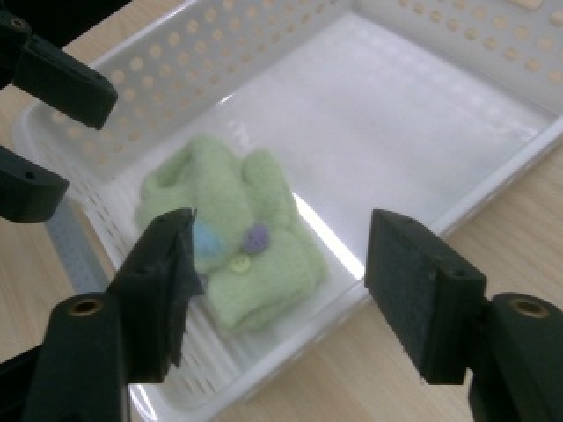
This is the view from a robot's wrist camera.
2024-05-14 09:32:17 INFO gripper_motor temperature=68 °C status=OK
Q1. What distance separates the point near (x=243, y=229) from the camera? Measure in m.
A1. about 0.195m

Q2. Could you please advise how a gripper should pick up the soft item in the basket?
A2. Pinch a raised fold of the fabric gently and lift it slowly so that it doesn't snag on the basket.

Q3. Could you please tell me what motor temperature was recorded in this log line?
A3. The recorded motor temperature was 68 °C.

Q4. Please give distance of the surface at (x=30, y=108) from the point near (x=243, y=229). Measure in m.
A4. about 0.159m

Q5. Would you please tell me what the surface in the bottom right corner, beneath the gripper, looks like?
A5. It looks like a light, wood-grained tabletop.

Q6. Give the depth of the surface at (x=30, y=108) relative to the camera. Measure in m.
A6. about 0.224m

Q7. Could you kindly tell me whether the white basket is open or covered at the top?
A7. The white basket is open at the top.

